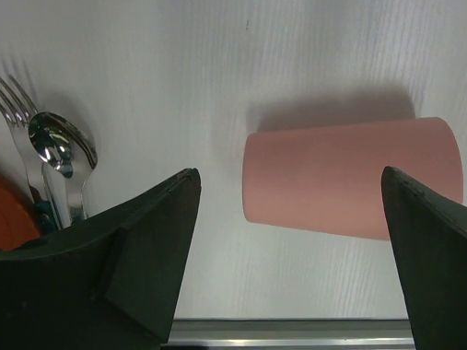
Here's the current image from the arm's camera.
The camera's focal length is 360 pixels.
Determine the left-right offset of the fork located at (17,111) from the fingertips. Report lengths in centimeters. 18.9 left
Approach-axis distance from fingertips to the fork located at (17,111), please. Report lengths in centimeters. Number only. 8.5
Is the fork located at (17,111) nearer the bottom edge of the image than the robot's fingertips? no
